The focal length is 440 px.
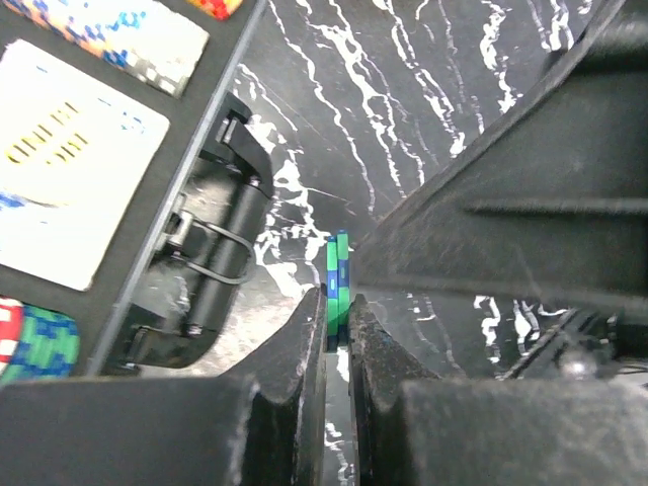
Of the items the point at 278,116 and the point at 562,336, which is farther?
the point at 562,336

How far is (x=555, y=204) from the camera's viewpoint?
0.105 m

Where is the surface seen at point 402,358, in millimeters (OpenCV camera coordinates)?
(16, 23, 86)

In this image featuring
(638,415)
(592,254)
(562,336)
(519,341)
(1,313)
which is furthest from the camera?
(562,336)

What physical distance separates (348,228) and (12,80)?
208 mm

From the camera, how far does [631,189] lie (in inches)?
3.98

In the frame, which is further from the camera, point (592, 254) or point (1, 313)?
point (1, 313)

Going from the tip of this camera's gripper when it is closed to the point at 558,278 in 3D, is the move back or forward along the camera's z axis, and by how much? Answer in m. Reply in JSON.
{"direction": "back", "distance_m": 0.042}

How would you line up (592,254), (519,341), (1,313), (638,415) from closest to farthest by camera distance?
1. (638,415)
2. (592,254)
3. (1,313)
4. (519,341)

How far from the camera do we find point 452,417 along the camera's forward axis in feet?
0.103

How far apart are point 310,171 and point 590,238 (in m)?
0.227

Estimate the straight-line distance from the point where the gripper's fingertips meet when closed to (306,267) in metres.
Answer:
0.157

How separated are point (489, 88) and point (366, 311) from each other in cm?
35.5

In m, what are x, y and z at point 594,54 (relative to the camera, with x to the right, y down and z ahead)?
(0.063, -0.044, 0.099)

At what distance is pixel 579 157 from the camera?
10.5cm

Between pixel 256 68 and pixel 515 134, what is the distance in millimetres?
231

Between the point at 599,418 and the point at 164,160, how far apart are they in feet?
0.719

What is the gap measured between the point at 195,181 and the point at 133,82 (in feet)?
0.242

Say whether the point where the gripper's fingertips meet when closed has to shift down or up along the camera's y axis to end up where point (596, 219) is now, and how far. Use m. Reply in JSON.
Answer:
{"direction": "up", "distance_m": 0.025}

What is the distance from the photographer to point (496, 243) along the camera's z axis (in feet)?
0.368

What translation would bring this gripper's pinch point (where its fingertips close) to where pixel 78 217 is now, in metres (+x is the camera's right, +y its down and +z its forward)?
(-0.111, -0.030, 0.046)

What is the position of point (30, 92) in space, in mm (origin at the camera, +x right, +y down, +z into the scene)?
(-117, -60, 179)

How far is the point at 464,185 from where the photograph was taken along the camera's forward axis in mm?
115

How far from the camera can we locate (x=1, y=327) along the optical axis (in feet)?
0.581

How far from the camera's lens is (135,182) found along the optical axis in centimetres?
20.8

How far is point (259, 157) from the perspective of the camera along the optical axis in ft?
0.867
